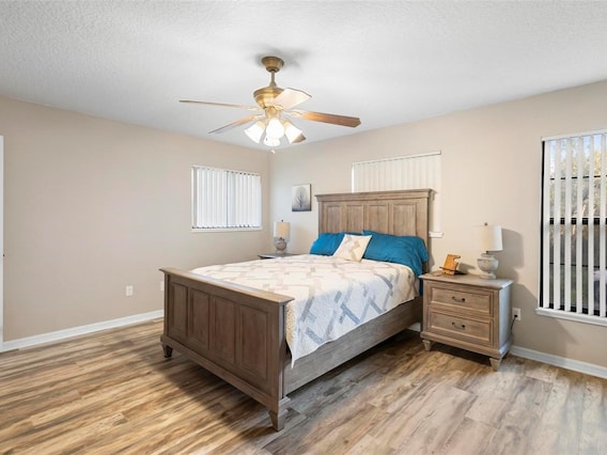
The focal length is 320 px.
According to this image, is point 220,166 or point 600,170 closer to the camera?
point 600,170

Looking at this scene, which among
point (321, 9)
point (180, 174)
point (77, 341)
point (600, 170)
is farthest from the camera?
point (180, 174)

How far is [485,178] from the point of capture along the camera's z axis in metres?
3.26

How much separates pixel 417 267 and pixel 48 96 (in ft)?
13.4

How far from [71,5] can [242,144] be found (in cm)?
330

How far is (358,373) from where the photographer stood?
108 inches

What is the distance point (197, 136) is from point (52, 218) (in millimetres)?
1988

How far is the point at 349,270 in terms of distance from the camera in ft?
10.2

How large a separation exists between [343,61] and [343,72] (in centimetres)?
18

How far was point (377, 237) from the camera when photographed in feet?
12.7

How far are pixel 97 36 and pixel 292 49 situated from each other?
4.11ft

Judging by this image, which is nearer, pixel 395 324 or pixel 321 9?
pixel 321 9

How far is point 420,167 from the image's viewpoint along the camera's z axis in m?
3.79

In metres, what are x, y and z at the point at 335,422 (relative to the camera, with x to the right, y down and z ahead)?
(0.21, 1.26, 2.08)

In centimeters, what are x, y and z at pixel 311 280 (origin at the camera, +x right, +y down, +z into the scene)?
(7, 43, 263)

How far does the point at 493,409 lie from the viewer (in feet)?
7.11

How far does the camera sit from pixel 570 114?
2.77 m

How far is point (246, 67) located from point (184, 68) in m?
0.49

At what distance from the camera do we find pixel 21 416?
7.28 ft

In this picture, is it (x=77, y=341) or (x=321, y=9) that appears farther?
(x=77, y=341)

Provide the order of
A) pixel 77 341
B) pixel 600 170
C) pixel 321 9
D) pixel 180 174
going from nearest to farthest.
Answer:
pixel 321 9, pixel 600 170, pixel 77 341, pixel 180 174

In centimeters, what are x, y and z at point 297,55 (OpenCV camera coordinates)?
(-4, -123, 231)

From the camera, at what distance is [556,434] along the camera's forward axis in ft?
6.27
